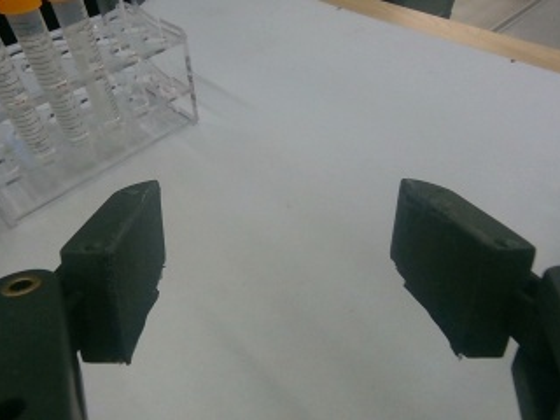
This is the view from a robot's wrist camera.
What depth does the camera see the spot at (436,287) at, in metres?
About 0.088 metres

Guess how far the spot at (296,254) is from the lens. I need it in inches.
About 8.7 inches

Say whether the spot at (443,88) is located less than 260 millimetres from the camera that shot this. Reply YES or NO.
NO

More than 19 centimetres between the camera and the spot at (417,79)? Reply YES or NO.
YES

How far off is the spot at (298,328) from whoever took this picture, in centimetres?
About 19.0 centimetres

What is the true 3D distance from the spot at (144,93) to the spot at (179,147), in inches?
About 1.8 inches

